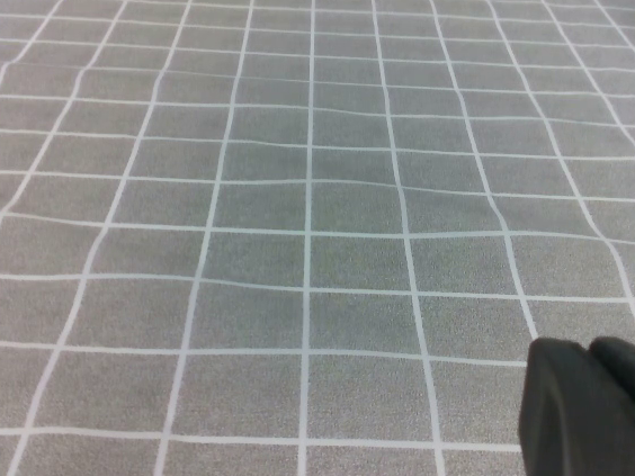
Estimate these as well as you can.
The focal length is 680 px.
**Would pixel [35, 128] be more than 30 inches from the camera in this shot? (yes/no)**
no

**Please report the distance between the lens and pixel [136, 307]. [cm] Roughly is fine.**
29

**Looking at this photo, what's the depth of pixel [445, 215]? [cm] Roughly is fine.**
33

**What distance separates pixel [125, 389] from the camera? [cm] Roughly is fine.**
26

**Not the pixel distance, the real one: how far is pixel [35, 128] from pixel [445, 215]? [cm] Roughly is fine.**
24

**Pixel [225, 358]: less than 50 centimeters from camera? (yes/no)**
yes

